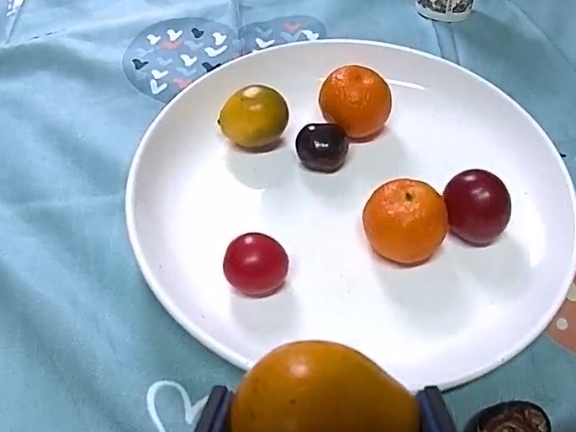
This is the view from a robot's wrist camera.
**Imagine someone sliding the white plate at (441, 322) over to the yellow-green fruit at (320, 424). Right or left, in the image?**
left

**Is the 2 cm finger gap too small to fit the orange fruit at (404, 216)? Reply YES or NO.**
YES

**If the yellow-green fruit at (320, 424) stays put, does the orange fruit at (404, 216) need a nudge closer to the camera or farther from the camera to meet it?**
closer

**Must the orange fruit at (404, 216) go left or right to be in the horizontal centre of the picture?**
left

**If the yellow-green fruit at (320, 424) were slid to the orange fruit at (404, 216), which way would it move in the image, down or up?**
up

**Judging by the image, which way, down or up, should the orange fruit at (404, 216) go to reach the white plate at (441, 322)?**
down

